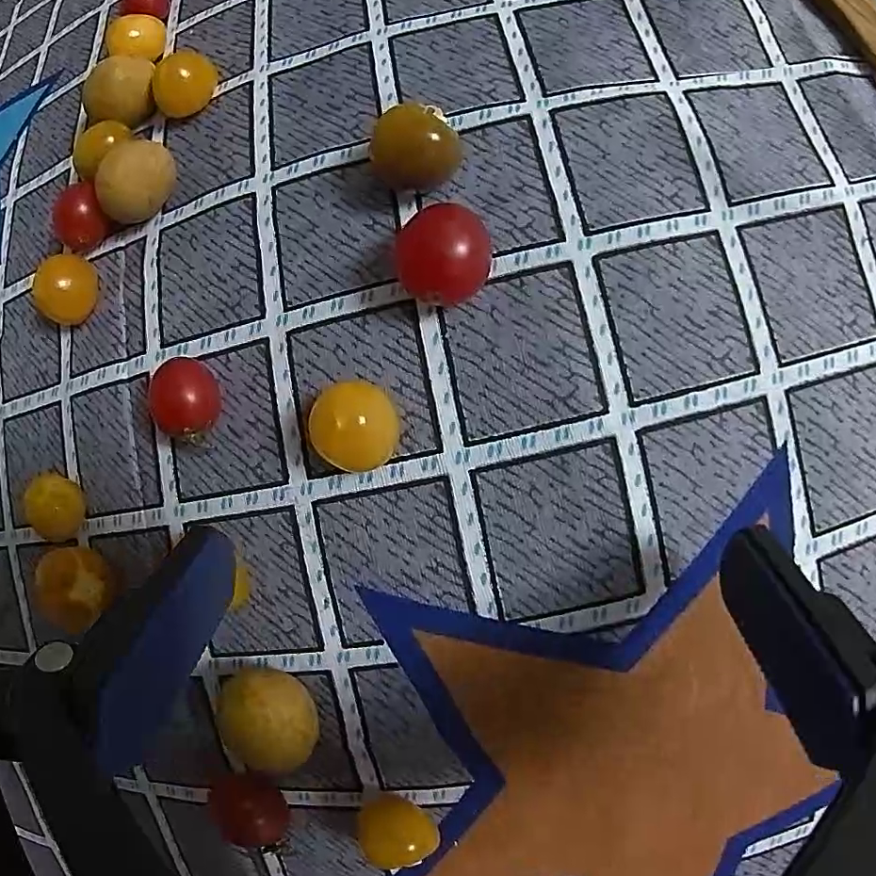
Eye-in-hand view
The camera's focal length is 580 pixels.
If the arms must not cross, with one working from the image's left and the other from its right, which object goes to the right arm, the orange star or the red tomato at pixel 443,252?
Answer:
the orange star
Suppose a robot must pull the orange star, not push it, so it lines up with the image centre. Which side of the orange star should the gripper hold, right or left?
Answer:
left
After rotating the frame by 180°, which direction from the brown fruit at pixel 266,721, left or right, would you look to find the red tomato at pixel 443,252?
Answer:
left
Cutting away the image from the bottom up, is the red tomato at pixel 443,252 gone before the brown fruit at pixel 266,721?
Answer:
no
